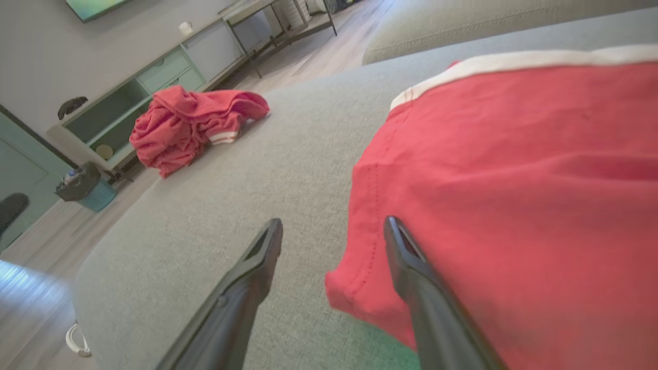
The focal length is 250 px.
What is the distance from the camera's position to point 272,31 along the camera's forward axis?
2570mm

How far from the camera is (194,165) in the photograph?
14.34 inches

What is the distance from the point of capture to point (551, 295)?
66mm

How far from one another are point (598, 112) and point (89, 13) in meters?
2.60

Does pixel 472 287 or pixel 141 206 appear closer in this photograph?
pixel 472 287

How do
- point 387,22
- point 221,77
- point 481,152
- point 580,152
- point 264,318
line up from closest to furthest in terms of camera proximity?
point 580,152, point 481,152, point 264,318, point 387,22, point 221,77

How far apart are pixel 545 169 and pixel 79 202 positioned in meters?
2.18

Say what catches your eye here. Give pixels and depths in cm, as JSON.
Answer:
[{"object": "folded garment", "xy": [514, 185], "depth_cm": 7.5}]

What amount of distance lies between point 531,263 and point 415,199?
4.2 cm

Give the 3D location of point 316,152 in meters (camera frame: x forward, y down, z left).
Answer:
(0.233, -0.048, 0.012)

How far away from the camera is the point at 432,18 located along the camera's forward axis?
44.4 centimetres

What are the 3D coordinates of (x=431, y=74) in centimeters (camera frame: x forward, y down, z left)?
(24.5, -12.8, -10.0)

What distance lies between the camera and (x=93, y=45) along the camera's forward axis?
1663 mm

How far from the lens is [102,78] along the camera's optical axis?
171.8 cm

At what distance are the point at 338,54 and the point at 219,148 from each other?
1.64 metres

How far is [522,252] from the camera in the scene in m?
0.07

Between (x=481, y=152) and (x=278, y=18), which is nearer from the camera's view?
(x=481, y=152)

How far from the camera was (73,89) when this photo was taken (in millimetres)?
1590
